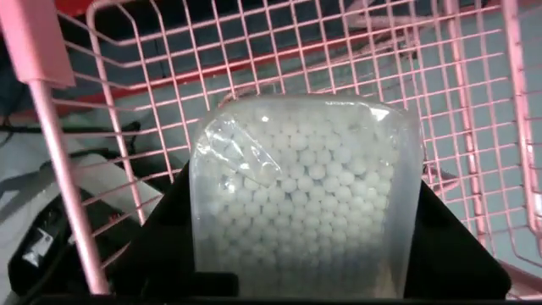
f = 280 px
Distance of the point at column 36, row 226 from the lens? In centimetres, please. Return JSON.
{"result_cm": 71.3}
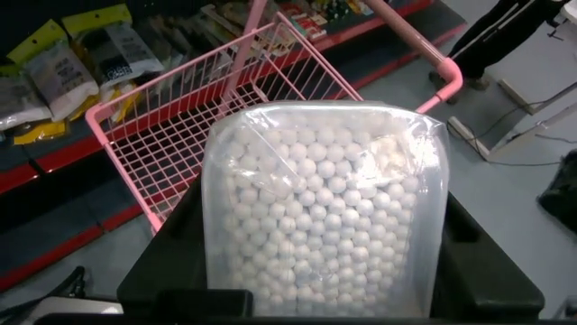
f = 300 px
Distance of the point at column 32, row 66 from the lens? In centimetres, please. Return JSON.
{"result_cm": 72.2}
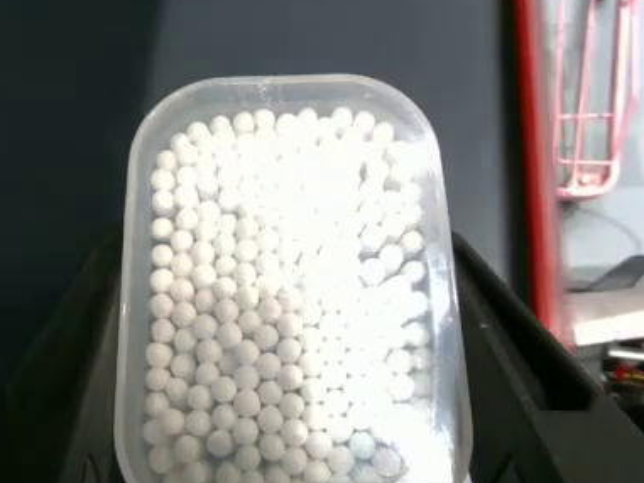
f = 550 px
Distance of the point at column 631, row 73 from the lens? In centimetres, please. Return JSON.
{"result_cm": 131.9}
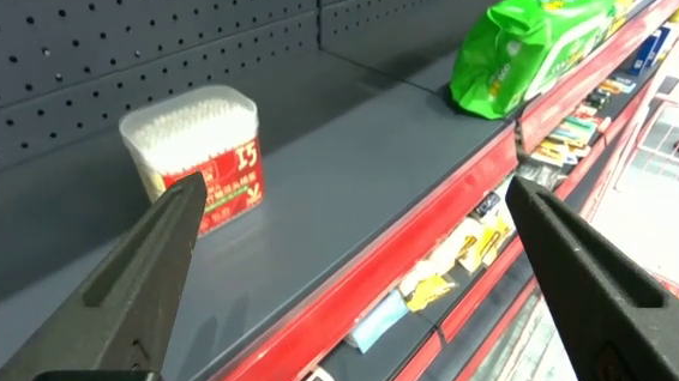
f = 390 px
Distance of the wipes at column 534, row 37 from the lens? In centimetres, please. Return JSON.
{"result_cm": 37.2}
